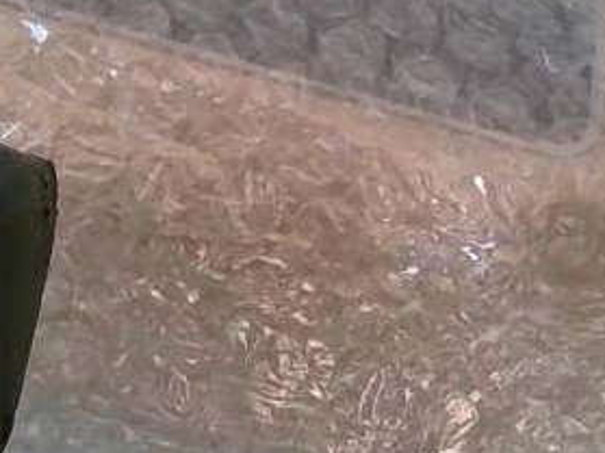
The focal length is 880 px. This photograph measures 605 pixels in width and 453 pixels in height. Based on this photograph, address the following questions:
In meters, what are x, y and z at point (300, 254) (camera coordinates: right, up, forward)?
(0.000, -0.004, 0.122)

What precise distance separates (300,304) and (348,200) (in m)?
0.016

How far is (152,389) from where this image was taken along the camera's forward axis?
119 mm

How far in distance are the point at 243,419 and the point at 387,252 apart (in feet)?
0.098

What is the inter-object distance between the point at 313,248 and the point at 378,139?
19 millimetres

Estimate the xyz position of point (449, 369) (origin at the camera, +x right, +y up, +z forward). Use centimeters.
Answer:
(2.0, -1.9, 12.4)

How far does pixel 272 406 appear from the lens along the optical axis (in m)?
0.121

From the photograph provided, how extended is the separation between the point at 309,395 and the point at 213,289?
0.063ft

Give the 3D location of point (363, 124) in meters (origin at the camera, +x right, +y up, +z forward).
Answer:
(0.009, 0.015, 0.127)

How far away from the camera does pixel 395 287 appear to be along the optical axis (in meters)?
0.124

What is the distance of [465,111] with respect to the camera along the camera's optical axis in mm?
131

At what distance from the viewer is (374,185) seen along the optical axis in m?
0.126

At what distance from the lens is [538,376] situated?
0.125m

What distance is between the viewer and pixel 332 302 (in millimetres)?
122

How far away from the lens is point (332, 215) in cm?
12.4

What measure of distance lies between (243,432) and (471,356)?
33mm

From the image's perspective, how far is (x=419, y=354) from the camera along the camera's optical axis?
4.86 inches

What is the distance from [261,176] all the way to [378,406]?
1.38 inches
